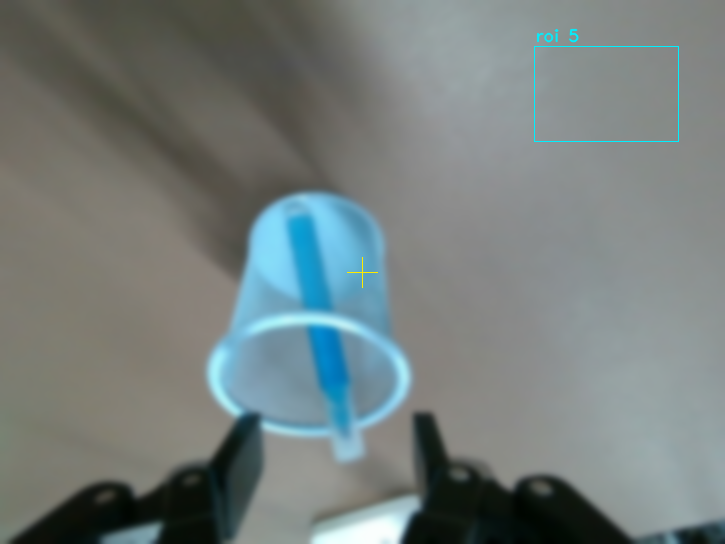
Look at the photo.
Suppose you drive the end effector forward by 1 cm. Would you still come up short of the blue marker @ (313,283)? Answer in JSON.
{"estimate": true}
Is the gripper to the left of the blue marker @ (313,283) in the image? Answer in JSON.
{"estimate": false}
